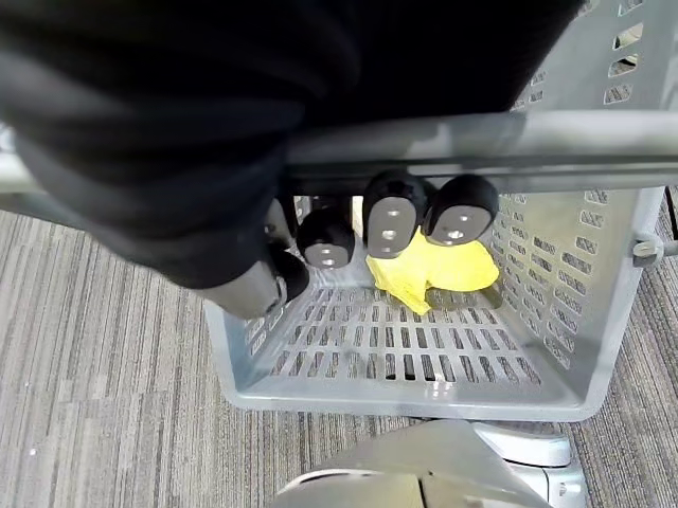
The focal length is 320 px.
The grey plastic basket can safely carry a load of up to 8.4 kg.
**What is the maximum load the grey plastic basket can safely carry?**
The grey plastic basket can safely carry up to 8.4 kg.

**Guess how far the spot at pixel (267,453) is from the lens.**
The depth of the spot at pixel (267,453) is 59.1 cm.

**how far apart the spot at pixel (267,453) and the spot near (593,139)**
The straight-line distance between the spot at pixel (267,453) and the spot near (593,139) is 66.3 cm.

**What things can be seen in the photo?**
a robot hand, a grey basket, a yellow cloth-like item, a metal bar and a striped carpet

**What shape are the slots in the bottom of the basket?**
They are narrow and elongated.

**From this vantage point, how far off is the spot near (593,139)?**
Seen from the camera, the spot near (593,139) lies at a depth of 7.2 cm.

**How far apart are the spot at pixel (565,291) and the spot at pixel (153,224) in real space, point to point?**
The straight-line distance between the spot at pixel (565,291) and the spot at pixel (153,224) is 26.5 cm.

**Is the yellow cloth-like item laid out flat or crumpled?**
crumpled

